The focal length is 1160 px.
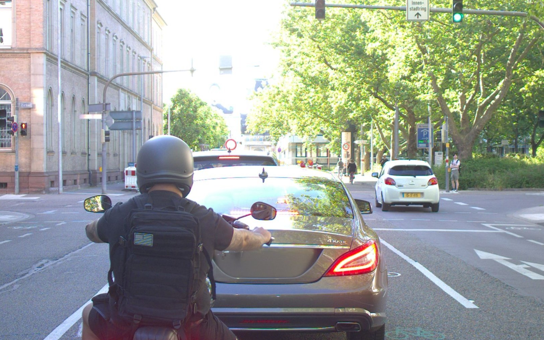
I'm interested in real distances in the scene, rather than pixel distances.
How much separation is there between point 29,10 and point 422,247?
32060 mm

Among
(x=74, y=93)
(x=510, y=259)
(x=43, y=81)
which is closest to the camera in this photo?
(x=510, y=259)

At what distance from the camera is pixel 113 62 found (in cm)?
6392

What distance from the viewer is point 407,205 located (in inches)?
1291

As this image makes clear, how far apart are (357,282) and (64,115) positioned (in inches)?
1744

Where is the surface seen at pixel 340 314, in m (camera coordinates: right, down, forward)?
(0.47, 0.99, 7.92)

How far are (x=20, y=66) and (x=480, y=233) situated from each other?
29.2 meters

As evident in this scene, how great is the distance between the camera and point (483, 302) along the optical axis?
1224 cm

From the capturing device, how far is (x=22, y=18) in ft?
159

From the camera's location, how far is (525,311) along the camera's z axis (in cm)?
1161

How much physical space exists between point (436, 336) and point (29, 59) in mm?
40585

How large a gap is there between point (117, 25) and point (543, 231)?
44073 mm

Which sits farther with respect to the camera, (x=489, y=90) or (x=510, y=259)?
(x=489, y=90)

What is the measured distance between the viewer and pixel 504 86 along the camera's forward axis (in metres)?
67.5

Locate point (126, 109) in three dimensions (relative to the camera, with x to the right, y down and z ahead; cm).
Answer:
(-815, -338, 6472)

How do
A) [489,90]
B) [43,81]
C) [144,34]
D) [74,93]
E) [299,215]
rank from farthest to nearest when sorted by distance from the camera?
[144,34], [489,90], [74,93], [43,81], [299,215]

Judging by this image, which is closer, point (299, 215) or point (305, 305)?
point (305, 305)

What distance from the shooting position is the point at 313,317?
788 cm

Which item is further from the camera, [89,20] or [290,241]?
[89,20]

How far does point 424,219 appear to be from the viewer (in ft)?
93.9

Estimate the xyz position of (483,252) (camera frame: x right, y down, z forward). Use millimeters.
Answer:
(3505, 1351, 19153)

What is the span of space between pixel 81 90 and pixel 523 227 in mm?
32965

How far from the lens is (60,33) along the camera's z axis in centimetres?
5070
